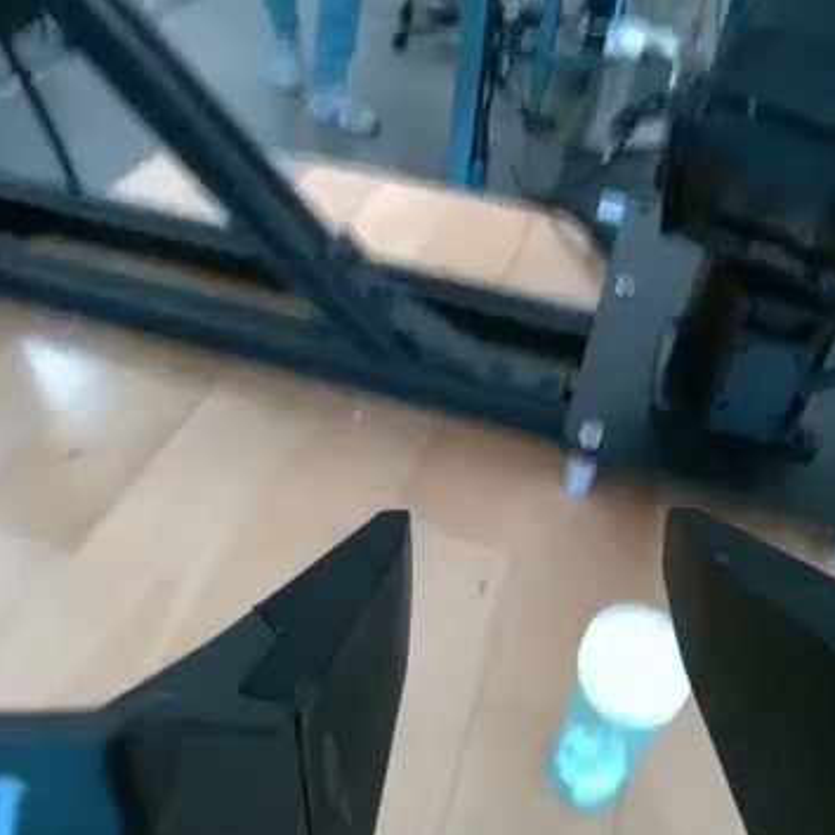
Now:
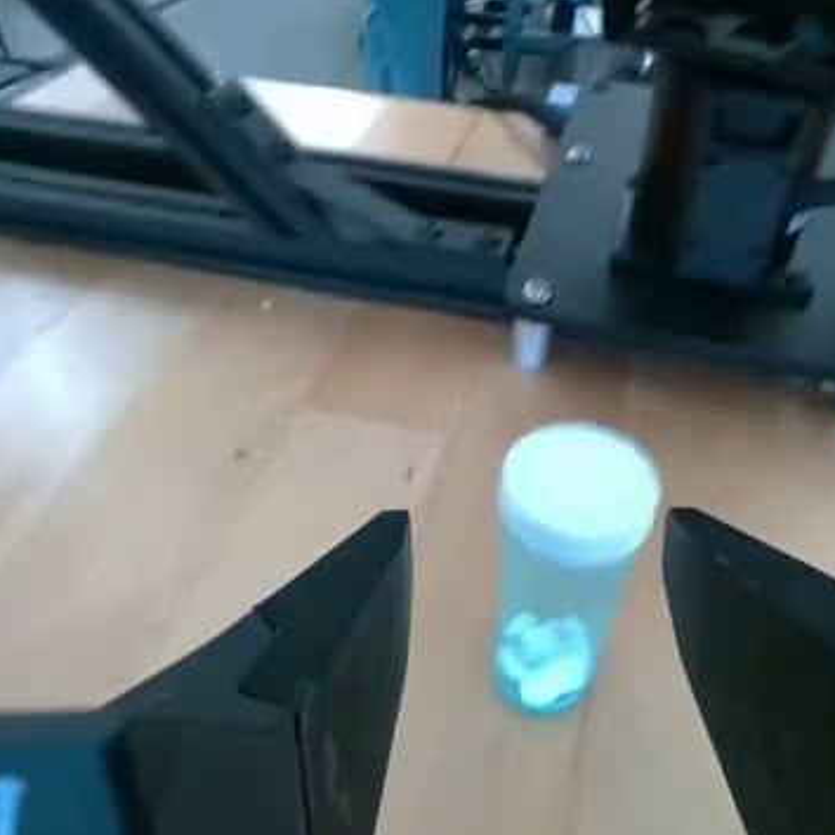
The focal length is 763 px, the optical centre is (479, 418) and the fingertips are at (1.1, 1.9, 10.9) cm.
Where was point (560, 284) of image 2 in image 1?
[609, 427]
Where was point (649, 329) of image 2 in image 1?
[681, 474]
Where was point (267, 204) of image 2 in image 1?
[366, 337]
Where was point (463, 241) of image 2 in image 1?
[529, 381]
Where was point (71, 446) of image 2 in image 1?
[208, 550]
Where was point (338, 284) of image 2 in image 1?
[418, 402]
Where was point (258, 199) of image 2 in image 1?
[359, 333]
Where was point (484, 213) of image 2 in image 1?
[541, 339]
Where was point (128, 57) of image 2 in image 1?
[248, 199]
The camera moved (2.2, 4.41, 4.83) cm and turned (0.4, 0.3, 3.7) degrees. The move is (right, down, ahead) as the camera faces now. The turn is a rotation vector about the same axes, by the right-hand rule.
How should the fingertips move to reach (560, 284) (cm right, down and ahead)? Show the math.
Same point in image 1: (609, 427)
Lens distortion: small
With the camera's turn undone = (609, 427) rotated by (-0.4, -0.3, -3.7) degrees = (605, 424)
Shift in y = 424 - 284 = 140 px
Pixels from centre = 424 - 418 = 6 px
Depth = (focal length × move down - pixels from centre × move ahead) / shift = (763 × 4.41 - 6 × 4.83) / 140 = (3364.83 - 28.98) / 140 = 3335.85 / 140 = 23.8 cm
Right of the camera = (x - centre x) × depth / focal length = (560 - 479) × 23.8 / 763 = 2.5 cm
Down from the camera = (y - centre y) × depth / focal length = (284 - 418) × 23.8 / 763 = -4.2 cm
Offset = (right, down, depth) - fingertips = (2.5, -4.2, 23.8) - (1.1, 1.9, 10.9) = (1.4, -6.1, 12.9) cm
Between the fingers? no
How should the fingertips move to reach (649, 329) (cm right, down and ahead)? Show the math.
Same point in image 1: (681, 474)
Lens distortion: small
With the camera's turn undone = (681, 474) rotated by (-0.4, -0.3, -3.7) degrees = (680, 466)
Shift in y = 466 - 329 = 137 px
Pixels from centre = 466 - 418 = 48 px
Depth = (focal length × move down - pixels from centre × move ahead) / shift = (763 × 4.41 - 48 × 4.83) / 137 = (3364.83 - 231.84) / 137 = 3132.99 / 137 = 22.9 cm
Right of the camera = (x - centre x) × depth / focal length = (649 - 479) × 22.9 / 763 = 5.1 cm
Down from the camera = (y - centre y) × depth / focal length = (329 - 418) × 22.9 / 763 = -2.7 cm
Offset = (right, down, depth) - fingertips = (5.1, -2.7, 22.9) - (1.1, 1.9, 10.9) = (4.0, -4.6, 12.0) cm
Between the fingers? no
